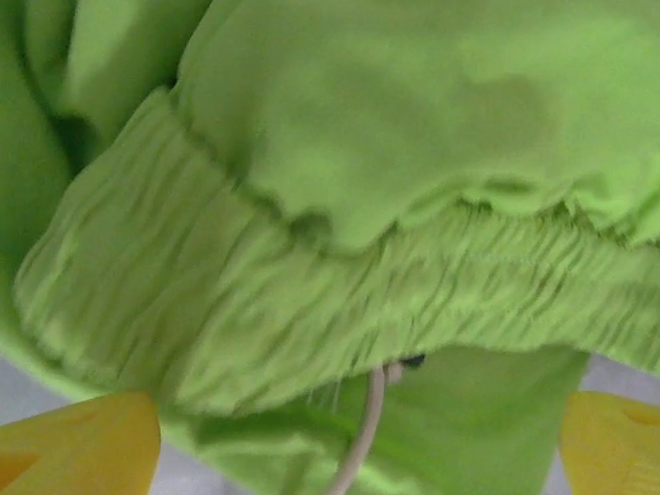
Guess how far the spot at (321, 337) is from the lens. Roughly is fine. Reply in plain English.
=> The camera sees the spot at (321, 337) at a depth of 5in.
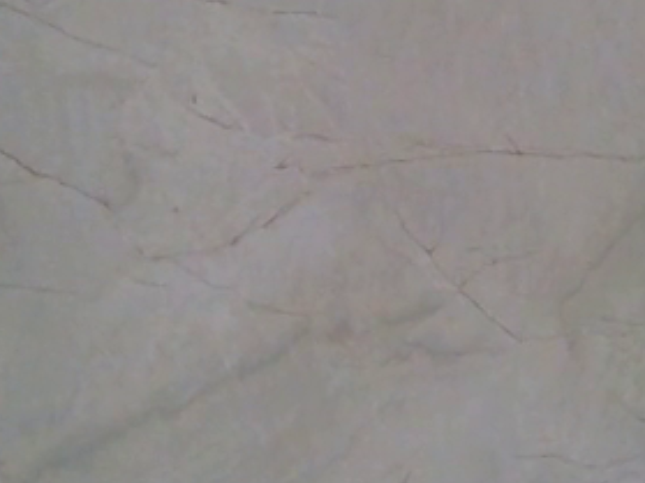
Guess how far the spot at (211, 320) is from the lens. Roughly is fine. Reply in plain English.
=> The camera sees the spot at (211, 320) at a depth of 7in.
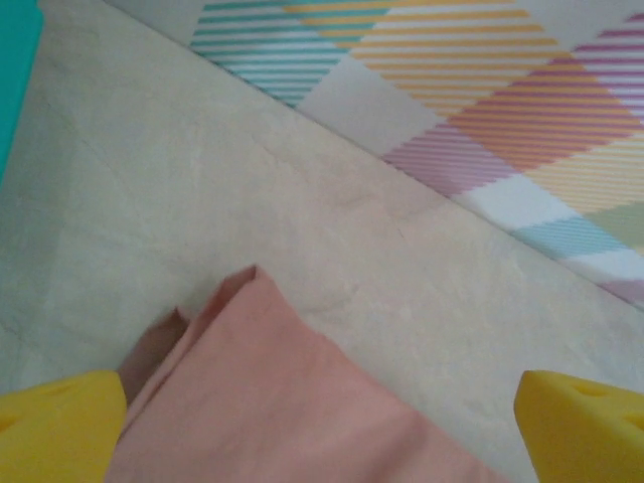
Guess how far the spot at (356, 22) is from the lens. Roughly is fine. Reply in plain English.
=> The camera sees the spot at (356, 22) at a depth of 9in.
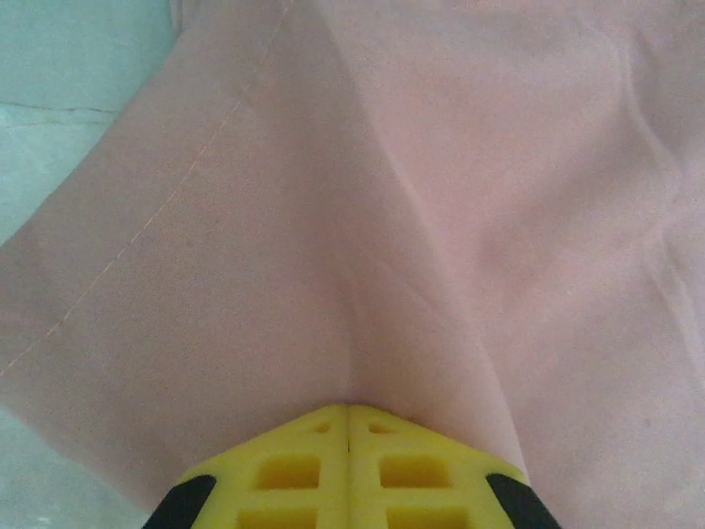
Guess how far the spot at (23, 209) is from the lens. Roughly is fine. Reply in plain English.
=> The camera sees the spot at (23, 209) at a depth of 3in.
